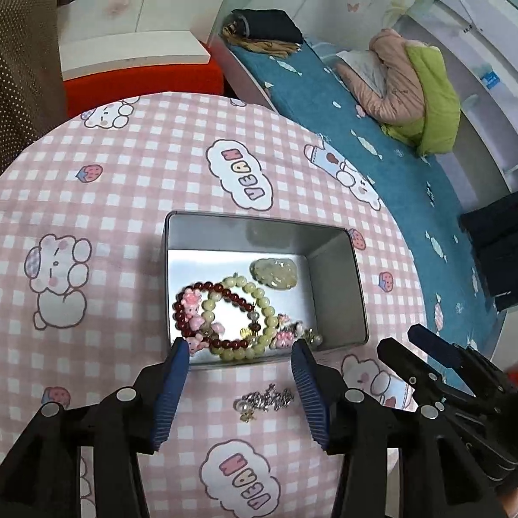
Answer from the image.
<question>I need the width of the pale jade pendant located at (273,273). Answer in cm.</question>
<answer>About 2.8cm</answer>
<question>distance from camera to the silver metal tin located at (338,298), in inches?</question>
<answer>About 8.4in</answer>
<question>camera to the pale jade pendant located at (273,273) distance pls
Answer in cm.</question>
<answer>About 23.2cm</answer>
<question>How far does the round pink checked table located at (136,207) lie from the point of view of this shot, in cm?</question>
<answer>About 21.6cm</answer>
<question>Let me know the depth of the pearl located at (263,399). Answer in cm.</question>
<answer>About 20.7cm</answer>
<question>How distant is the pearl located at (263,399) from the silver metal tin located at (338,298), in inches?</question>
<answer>About 4.2in</answer>
